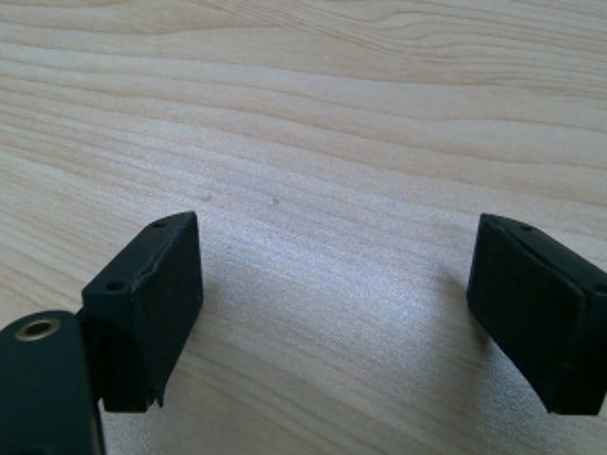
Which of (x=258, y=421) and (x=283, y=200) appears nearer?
(x=258, y=421)

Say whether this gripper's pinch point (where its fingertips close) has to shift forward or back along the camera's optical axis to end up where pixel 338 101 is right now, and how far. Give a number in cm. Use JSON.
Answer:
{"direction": "forward", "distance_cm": 2.4}

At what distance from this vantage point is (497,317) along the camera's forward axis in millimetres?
81

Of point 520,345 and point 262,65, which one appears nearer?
point 520,345

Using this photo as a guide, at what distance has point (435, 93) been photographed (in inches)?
5.44

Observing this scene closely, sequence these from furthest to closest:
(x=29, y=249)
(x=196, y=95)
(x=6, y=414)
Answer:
(x=196, y=95) > (x=29, y=249) > (x=6, y=414)

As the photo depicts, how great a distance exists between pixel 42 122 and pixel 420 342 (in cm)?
13.2

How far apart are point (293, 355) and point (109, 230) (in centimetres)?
6.1

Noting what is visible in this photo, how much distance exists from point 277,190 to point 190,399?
5.9 cm

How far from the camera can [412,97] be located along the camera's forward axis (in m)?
0.137

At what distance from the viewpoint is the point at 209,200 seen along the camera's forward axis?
11.8 cm

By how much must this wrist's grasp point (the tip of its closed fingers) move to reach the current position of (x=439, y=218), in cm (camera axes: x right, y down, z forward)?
(2.9, -0.9, 0.3)

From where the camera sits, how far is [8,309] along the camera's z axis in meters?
0.102

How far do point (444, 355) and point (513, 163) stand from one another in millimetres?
64

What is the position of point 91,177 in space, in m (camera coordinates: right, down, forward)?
(-0.063, -0.015, 0.122)

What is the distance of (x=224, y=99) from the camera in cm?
13.7

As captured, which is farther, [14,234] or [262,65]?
[262,65]

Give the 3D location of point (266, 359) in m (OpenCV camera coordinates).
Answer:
(-0.009, 0.031, 0.097)

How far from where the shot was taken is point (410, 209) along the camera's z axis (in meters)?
0.117

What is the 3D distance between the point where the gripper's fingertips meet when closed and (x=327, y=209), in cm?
1.2

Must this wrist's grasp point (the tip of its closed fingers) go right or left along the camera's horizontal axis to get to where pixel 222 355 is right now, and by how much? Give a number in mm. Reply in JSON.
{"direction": "left", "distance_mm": 28}

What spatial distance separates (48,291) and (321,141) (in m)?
0.086

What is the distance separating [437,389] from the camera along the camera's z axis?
0.094m

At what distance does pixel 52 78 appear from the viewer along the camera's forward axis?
141 mm

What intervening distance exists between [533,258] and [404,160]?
0.060m

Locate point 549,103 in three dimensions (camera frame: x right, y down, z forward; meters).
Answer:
(0.082, -0.041, 0.136)

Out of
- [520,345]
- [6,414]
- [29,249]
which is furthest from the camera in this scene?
[29,249]
